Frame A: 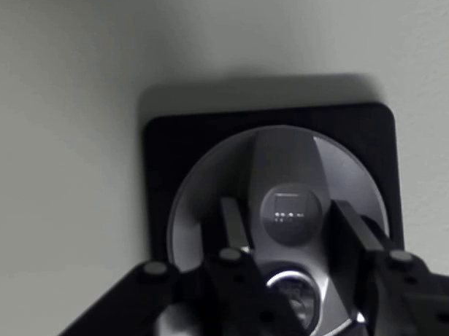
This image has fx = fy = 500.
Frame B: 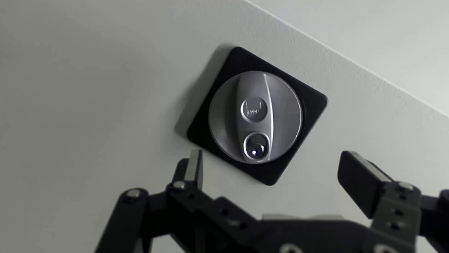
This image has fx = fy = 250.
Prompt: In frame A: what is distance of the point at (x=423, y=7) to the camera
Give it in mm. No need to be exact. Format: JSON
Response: {"answer_mm": 184}

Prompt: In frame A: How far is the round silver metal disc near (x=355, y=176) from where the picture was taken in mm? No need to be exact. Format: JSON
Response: {"answer_mm": 173}

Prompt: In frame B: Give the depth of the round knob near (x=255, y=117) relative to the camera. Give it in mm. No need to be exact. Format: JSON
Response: {"answer_mm": 215}

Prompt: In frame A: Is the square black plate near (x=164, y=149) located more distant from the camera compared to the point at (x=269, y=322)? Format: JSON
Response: {"answer": true}

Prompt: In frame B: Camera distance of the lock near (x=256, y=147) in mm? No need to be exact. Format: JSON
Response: {"answer_mm": 214}

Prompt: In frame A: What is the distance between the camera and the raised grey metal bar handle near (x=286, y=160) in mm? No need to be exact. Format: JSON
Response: {"answer_mm": 166}

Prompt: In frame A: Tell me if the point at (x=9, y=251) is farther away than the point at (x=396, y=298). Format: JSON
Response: {"answer": true}

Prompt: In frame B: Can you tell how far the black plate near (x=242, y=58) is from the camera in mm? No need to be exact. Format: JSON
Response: {"answer_mm": 219}

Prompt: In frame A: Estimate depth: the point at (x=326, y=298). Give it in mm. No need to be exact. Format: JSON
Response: {"answer_mm": 166}

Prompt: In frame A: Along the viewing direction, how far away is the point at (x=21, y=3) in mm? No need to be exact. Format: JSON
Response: {"answer_mm": 158}

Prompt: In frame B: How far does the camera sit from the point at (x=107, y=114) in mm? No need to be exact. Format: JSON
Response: {"answer_mm": 237}

